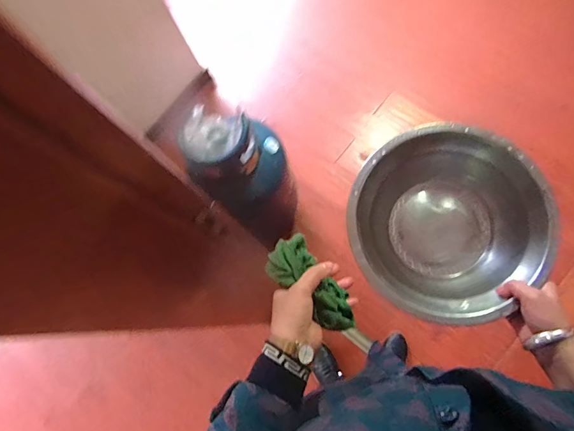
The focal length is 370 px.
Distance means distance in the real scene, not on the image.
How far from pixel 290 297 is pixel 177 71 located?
1.232 metres

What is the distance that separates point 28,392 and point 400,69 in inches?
75.32

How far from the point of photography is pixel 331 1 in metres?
1.619

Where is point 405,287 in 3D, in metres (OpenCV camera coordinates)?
(0.170, 0.103, 0.519)

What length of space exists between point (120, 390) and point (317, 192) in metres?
0.996

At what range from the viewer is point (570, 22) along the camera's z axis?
1370 mm

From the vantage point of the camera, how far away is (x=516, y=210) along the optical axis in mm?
515

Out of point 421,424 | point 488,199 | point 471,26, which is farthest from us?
point 471,26

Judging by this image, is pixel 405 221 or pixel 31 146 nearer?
pixel 31 146

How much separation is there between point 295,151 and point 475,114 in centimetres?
81.6

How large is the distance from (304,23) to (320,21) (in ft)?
0.251

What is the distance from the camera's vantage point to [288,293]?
1.449 ft

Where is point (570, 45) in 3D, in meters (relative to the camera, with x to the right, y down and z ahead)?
(1.100, -0.660, 1.370)

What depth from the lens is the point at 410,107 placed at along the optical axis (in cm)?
145.2

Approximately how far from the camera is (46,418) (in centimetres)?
131.7

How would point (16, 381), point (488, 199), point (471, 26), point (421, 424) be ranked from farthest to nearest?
1. point (471, 26)
2. point (16, 381)
3. point (488, 199)
4. point (421, 424)

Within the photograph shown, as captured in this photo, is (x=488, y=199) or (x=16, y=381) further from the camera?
(x=16, y=381)

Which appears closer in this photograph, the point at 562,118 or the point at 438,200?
the point at 438,200

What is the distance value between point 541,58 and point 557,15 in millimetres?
165

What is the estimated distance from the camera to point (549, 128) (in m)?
1.388

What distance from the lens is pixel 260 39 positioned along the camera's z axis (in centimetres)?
161.1

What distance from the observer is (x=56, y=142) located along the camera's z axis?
0.246 m

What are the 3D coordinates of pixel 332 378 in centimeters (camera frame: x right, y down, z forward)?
(14.9, 52.7, 119.3)
